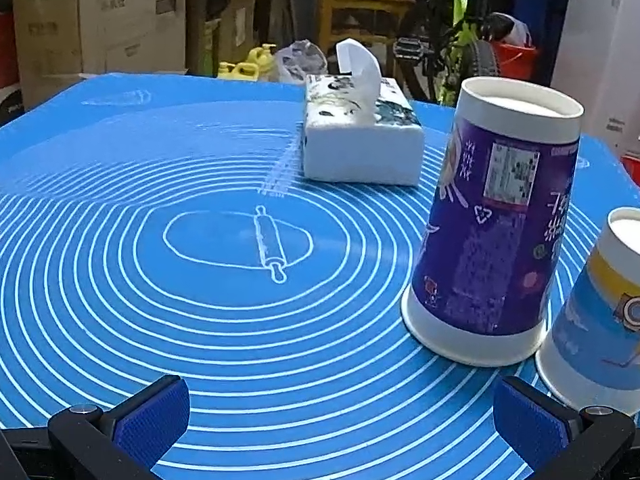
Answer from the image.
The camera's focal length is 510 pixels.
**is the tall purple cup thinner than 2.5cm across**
No

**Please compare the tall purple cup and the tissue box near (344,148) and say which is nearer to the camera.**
That would be the tall purple cup.

